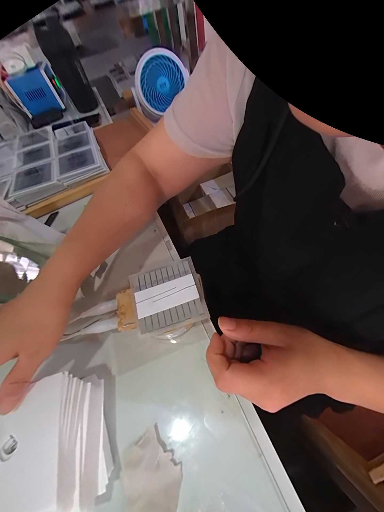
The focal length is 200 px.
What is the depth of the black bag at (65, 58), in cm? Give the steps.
Edges: (44, 20), (90, 112)
Actual span: about 33.2 cm
Apparent span = sqrt((90 - 44)^2 + (112 - 20)^2) = 103 px
Distance from the camera = focal length * actual span / apparent span = 200 * 33.2 / 103 = 64.5 cm
